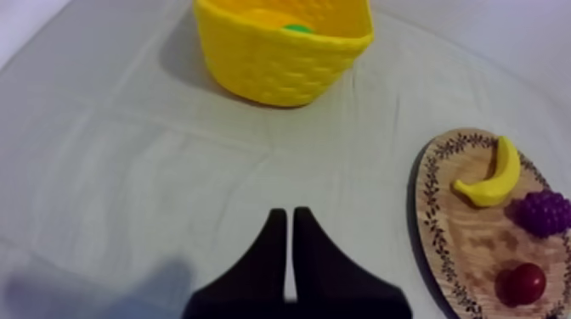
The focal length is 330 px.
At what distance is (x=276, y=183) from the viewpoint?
0.33m

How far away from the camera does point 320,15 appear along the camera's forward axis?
0.46 meters

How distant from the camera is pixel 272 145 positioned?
357 millimetres

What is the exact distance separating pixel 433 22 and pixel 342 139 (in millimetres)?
408

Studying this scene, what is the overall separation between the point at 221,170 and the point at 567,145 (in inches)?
27.98

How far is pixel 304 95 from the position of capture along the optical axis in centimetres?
36.2

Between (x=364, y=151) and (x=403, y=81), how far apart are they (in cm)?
17.3

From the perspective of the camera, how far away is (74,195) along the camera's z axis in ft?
0.90

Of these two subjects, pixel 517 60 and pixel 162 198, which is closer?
pixel 162 198

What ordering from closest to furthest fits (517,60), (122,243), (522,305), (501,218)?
(122,243)
(522,305)
(501,218)
(517,60)

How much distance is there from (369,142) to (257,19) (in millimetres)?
251

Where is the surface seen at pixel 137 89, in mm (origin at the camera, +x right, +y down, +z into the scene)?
(-178, -88, 361)

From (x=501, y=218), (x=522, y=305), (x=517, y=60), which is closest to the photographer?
(x=522, y=305)

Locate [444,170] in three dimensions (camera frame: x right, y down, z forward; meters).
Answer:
(0.200, 0.010, 0.377)

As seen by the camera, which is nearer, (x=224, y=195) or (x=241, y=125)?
(x=224, y=195)

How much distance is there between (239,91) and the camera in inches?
14.22

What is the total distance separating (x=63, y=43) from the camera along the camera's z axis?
380mm

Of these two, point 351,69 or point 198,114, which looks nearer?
point 198,114

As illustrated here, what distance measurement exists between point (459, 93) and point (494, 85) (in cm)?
14.3

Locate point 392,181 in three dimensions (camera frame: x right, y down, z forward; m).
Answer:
(0.124, 0.022, 0.364)

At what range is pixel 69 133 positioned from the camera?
0.31 m

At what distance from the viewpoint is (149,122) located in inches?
13.40

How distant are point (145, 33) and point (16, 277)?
0.36 meters
